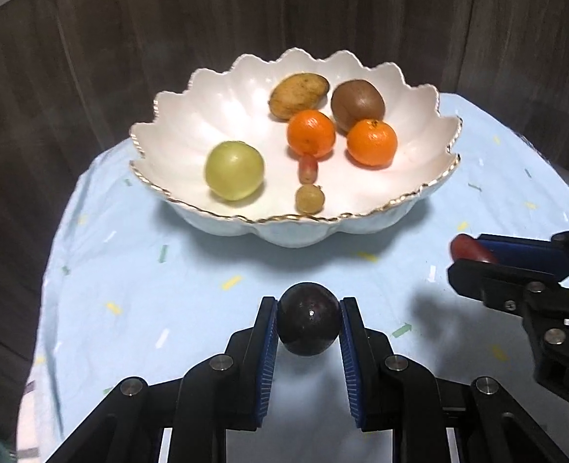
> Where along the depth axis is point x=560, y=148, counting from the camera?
325 mm, roughly.
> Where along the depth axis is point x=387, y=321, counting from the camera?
181 mm, roughly.
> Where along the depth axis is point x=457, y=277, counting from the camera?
120 mm, roughly.
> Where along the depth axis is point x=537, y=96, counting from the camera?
309 mm, roughly.
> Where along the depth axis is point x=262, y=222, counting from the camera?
156 mm, roughly.
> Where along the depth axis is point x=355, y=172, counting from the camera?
266 mm, roughly.
